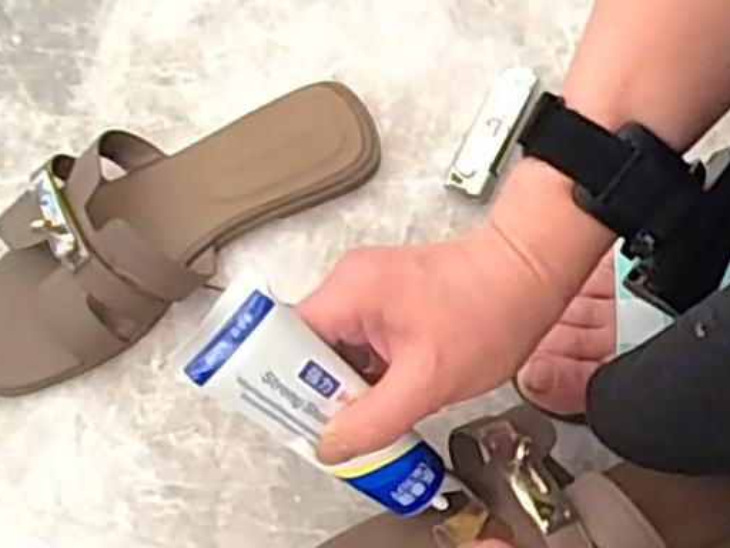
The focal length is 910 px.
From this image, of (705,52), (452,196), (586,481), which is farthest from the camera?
(452,196)

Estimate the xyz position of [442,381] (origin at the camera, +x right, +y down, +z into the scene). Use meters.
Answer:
(0.027, 0.038, 0.320)

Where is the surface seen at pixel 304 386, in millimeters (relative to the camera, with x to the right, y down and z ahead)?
(-22, 40, 327)

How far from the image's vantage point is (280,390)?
1.063ft

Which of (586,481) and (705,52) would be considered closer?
(705,52)

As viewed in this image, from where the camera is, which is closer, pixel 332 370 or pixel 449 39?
pixel 332 370

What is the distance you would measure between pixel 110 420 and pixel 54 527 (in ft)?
0.19

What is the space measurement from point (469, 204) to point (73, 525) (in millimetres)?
260

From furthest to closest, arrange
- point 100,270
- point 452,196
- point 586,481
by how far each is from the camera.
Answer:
point 452,196 > point 100,270 > point 586,481

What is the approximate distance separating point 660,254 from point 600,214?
0.04 m

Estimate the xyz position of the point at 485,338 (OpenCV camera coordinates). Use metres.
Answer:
(0.043, 0.023, 0.323)

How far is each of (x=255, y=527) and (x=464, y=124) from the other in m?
0.24

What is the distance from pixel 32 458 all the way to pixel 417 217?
23.3 centimetres

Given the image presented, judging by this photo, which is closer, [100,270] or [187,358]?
[187,358]

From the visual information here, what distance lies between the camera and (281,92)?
50.8 centimetres

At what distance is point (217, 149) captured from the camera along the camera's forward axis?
0.49 m

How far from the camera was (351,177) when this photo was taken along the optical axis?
0.48 meters

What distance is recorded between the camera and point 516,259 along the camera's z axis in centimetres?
32.8

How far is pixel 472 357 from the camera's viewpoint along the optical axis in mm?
322

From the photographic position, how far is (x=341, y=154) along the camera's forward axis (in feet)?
1.58

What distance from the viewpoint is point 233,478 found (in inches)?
17.94

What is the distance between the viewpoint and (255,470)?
0.46 meters

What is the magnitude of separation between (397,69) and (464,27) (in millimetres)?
47
